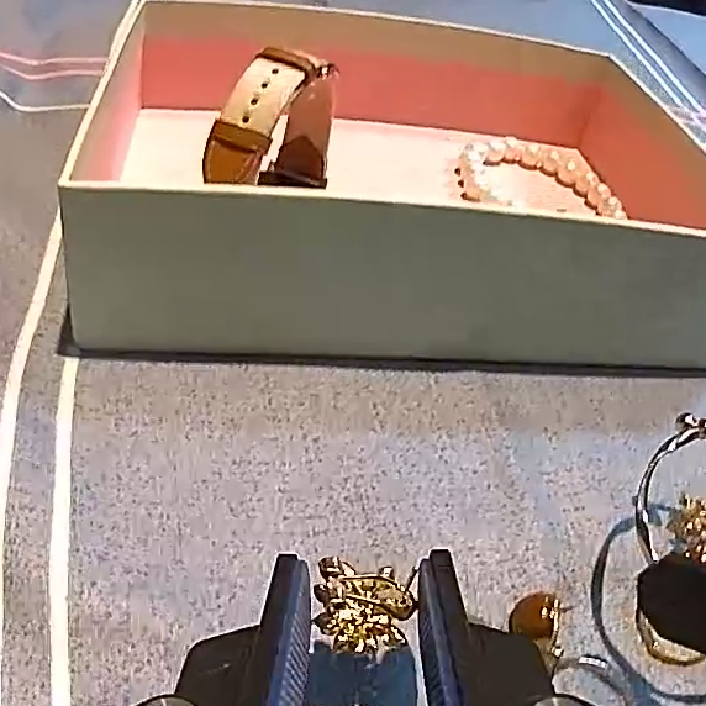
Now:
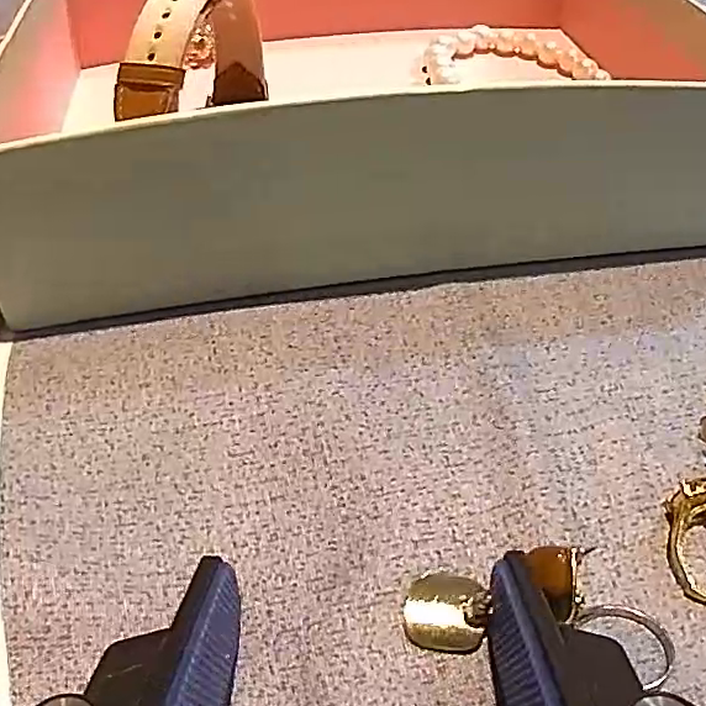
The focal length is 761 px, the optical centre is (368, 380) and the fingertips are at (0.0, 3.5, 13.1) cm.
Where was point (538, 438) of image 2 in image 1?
[540, 511]
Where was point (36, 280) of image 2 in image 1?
[115, 308]
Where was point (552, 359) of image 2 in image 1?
[554, 448]
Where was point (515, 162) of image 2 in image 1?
[545, 280]
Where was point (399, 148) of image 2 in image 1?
[457, 254]
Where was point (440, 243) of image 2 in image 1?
[466, 337]
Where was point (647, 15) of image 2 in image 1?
[659, 152]
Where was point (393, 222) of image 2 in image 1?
[435, 314]
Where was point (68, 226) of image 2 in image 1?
[159, 266]
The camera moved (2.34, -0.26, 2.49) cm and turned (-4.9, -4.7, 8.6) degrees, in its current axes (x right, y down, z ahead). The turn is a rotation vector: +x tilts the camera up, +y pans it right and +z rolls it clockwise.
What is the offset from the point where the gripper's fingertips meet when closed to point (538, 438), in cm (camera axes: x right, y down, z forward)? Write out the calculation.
Match in image 1: (540, 511)
Lens distortion: small
Corrected for the turn = (540, 511) rotated by (4.9, 4.7, -8.6) degrees = (618, 415)
Parallax in x = 618 - 538 = 80 px
Pixels from centre = 618 - 368 = 250 px
Depth = (focal length × move right - pixels from centre × move ahead) / parallax = (761 × 2.34 - 250 × 2.49) / 80 = (1780.74 - 622.5) / 80 = 1158.24 / 80 = 14.5 cm
Right of the camera = (x - centre x) × depth / focal length = (538 - 368) × 14.5 / 761 = 3.2 cm
Down from the camera = (y - centre y) × depth / focal length = (438 - 380) × 14.5 / 761 = 1.1 cm
From the fingertips = (right, down, depth) - fingertips = (3.2, 1.1, 14.5) - (0.0, 3.5, 13.1) = (3.2, -2.4, 1.4) cm
Between the fingers? no
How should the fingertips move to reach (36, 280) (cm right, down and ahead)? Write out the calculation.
Match in image 1: (115, 308)
Lens distortion: too large to triangulate
Depth ≈ 15.7 cm
Right of the camera ≈ -7.4 cm
Down from the camera ≈ -2.2 cm
From the fingertips = (right, down, depth) - fingertips = (-7.4, -2.2, 15.7) - (0.0, 3.5, 13.1) = (-7.4, -5.7, 2.6) cm
Between the fingers? no
